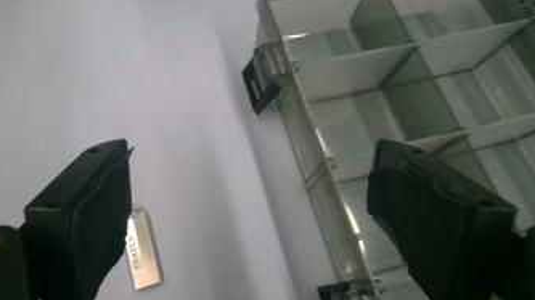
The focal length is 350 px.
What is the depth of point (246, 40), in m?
0.22
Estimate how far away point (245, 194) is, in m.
0.18
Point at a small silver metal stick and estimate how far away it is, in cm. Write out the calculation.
Pixel: (143, 251)
Endpoints: (134, 207), (148, 286)
Span in the image = sqrt((148 - 134)**2 + (286 - 207)**2) = 80 px
Real span ~ 3.8 cm
Depth = focal length * real span / span in the image = 350 * 3.8 / 80 = 16.6 cm
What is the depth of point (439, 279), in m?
0.07
